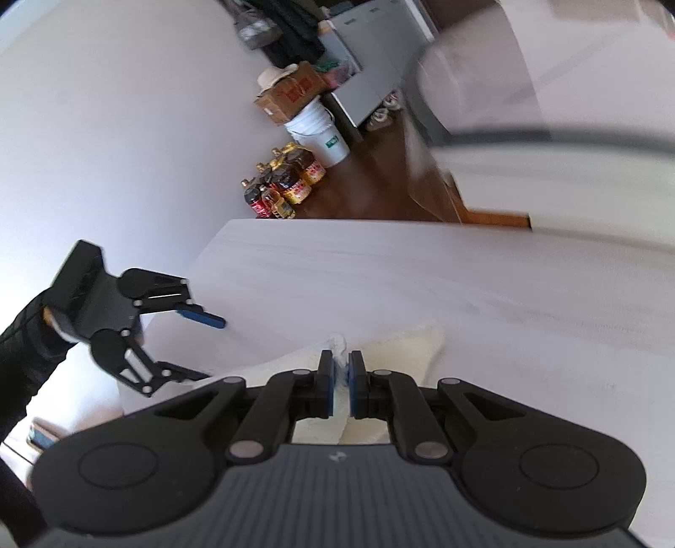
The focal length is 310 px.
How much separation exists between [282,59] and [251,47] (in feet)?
0.818

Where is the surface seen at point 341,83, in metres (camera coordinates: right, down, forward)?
(0.023, -1.390, 1.825)

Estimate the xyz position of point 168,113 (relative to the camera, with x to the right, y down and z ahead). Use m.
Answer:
(-1.001, -1.022, 1.452)

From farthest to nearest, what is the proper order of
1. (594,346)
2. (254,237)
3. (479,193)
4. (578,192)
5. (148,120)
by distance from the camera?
(148,120)
(254,237)
(479,193)
(578,192)
(594,346)

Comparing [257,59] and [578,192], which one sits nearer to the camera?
[578,192]

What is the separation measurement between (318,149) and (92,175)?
1432mm

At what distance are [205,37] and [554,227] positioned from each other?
2263 mm

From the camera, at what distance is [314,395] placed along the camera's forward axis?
0.303 ft

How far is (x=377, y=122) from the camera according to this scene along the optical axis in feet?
6.582

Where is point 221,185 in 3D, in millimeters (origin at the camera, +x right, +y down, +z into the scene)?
(-724, -626, 1785)

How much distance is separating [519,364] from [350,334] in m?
0.117

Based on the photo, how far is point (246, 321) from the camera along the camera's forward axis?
0.302 m

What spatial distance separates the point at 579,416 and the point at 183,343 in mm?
398

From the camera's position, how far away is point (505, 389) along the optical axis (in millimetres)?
135

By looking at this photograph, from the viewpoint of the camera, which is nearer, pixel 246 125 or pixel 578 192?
pixel 578 192

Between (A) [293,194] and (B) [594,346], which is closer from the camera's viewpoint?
(B) [594,346]

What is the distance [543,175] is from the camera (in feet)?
0.480

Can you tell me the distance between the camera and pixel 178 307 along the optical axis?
1.003ft

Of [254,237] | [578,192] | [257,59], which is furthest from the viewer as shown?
[257,59]

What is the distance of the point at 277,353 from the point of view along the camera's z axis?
0.248 m

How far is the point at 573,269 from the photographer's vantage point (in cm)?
14.6

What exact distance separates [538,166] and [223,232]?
1.591ft

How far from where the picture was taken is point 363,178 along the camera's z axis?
173.5cm
